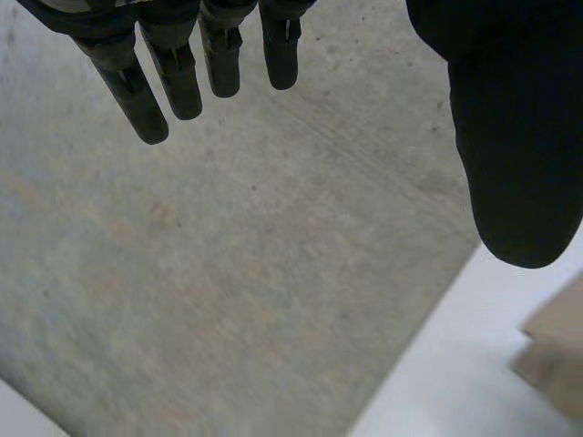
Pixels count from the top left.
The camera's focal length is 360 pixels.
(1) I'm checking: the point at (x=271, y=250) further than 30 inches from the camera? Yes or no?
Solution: no
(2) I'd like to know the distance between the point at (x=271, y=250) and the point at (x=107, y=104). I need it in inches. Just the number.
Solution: 13.3
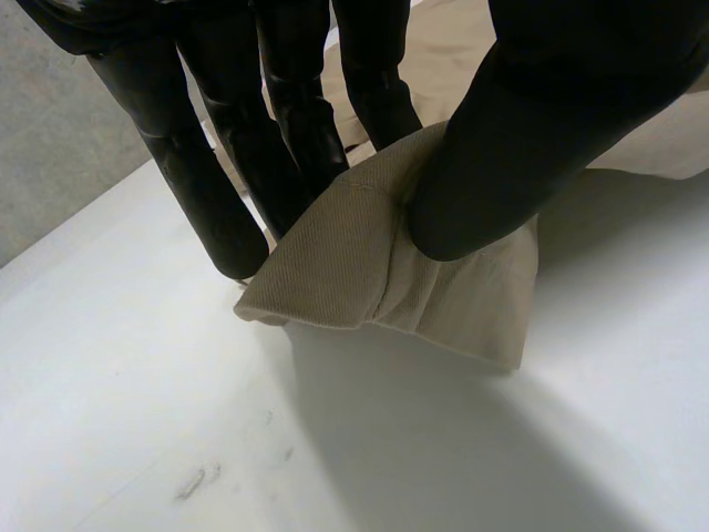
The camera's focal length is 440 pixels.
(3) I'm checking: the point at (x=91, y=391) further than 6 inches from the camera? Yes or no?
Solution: yes
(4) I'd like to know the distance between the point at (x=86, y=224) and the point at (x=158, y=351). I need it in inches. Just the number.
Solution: 13.6
